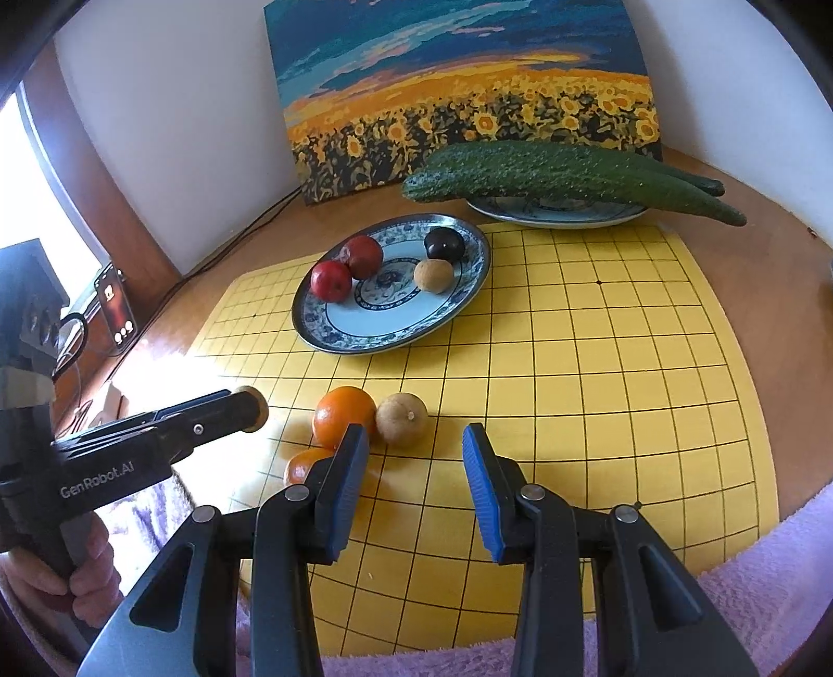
To focus on the sunflower painting instead of the brown fruit at pixel (433, 275), should a photographer set the lens farther or nearer?
=> Farther.
Using a heat-style depth colormap where near is light and far is dark, would the brown fruit at pixel (433, 275) or the sunflower painting be the darker patch? Answer the brown fruit at pixel (433, 275) or the sunflower painting.
=> The sunflower painting.
